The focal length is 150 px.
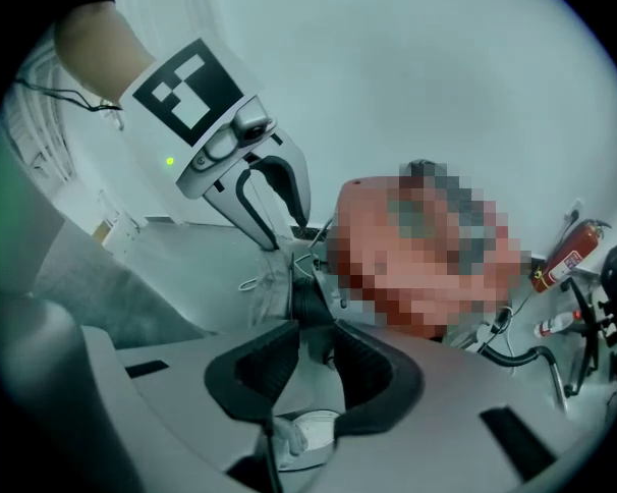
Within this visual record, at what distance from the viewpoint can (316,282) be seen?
0.170 m

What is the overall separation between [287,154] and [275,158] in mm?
14

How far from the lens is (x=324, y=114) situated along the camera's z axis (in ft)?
1.079

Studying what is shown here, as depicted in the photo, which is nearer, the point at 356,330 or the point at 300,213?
the point at 356,330

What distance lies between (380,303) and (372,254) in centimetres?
4.3

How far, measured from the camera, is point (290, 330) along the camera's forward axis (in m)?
0.095

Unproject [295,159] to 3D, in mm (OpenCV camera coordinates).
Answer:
(-15, -96, 156)

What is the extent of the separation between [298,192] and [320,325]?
154mm

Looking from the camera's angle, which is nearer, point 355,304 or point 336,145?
point 355,304

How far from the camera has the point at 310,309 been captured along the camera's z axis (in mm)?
155

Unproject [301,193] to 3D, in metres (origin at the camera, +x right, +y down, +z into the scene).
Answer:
(-0.008, -0.064, 0.176)

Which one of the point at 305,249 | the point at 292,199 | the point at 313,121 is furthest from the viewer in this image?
the point at 305,249

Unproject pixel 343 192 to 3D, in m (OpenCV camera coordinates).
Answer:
(0.044, -0.069, 0.185)

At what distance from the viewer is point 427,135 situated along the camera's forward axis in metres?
0.286

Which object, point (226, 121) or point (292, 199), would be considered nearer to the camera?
point (226, 121)

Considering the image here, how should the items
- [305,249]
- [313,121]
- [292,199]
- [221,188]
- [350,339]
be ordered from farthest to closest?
[305,249] → [313,121] → [292,199] → [221,188] → [350,339]

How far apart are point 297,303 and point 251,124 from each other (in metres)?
0.168

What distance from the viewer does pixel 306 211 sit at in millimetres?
188

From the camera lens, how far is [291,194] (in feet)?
0.581

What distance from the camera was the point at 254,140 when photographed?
0.117 meters

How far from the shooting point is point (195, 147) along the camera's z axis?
0.081 m

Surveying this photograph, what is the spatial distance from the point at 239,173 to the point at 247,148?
25 millimetres

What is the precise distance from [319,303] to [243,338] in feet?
0.311
